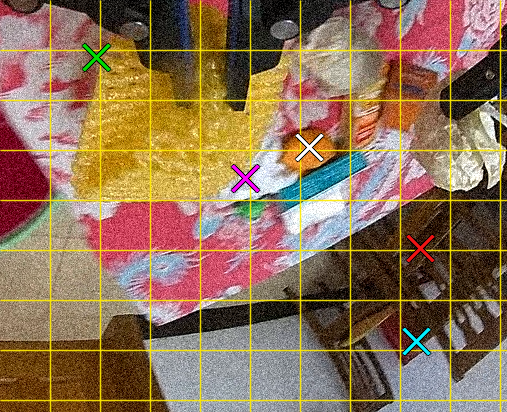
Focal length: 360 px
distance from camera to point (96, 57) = 17.8 cm
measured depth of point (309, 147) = 29.9 cm
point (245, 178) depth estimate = 26.1 cm
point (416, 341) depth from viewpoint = 131.0 cm
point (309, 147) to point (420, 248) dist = 113.2 cm
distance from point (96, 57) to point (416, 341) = 151.6 cm
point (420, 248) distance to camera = 124.5 cm
